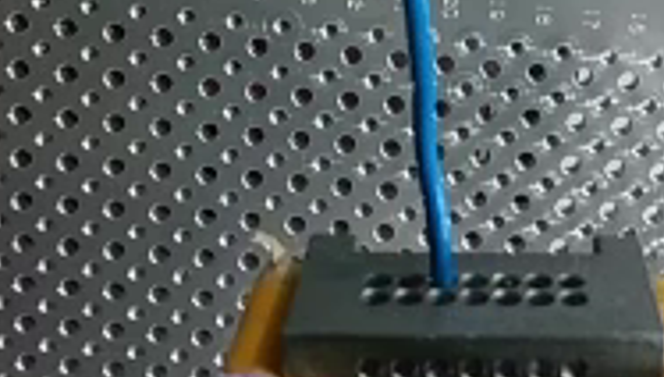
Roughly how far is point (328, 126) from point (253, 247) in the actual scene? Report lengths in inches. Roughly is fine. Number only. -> 3
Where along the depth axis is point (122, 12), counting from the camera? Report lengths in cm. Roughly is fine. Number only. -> 46
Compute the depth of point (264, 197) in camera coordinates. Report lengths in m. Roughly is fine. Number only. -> 0.48
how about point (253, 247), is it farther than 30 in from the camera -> No.
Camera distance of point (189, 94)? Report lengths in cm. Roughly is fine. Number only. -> 47
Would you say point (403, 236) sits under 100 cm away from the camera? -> Yes.
